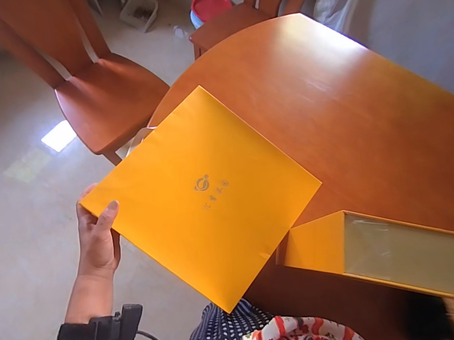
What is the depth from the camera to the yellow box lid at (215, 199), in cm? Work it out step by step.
Opposite edges: (139, 144), (276, 248)
Actual size across the line of sight ≈ 31.7 cm
Size in pixels = √((276 - 139)² + (248 - 144)²) = 172 px
Focal length ≈ 230 px
Depth = focal length · actual size / size in pixels = 230 · 31.7 / 172 = 42.4 cm
